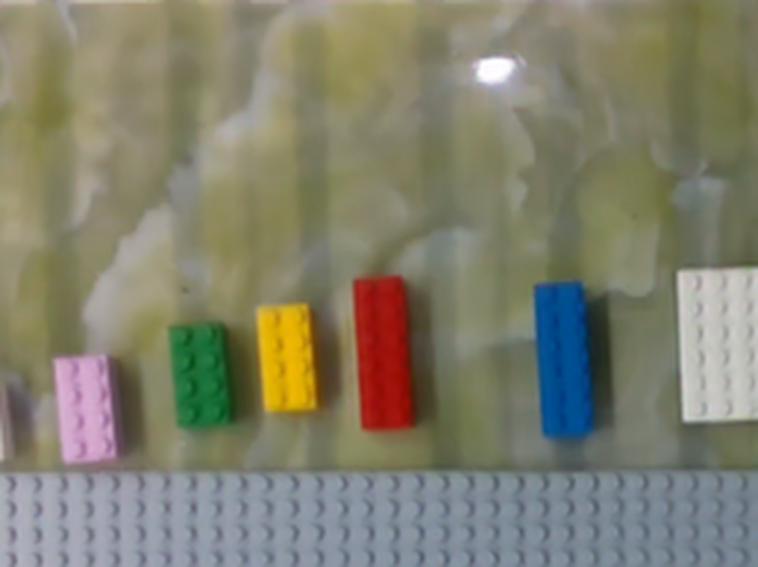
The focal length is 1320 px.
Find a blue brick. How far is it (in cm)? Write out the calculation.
Location: (565, 389)
Endpoints: (559, 282), (568, 435)
Span in pixels = sqrt((568 - 559)^2 + (435 - 282)^2) = 153 px
Physical span ≈ 4.8 cm
Distance = focal length * physical span / span in pixels = 1320 * 4.8 / 153 = 41.4 cm
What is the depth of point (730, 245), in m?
0.426
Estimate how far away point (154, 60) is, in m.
0.423
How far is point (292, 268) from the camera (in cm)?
42.4
